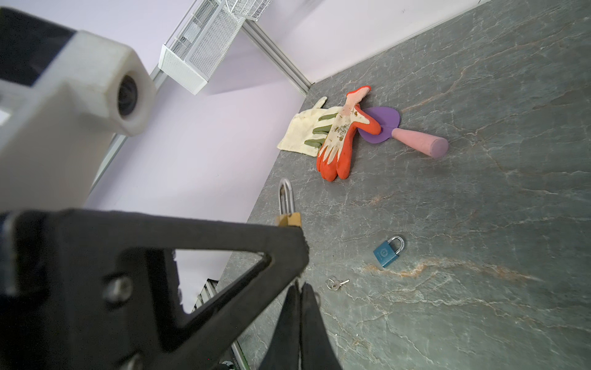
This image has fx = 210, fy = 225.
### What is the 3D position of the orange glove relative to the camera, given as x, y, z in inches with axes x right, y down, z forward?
[4.3, -4.4, 16.9]

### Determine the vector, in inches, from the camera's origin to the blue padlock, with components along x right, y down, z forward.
[4.6, 3.8, 11.0]

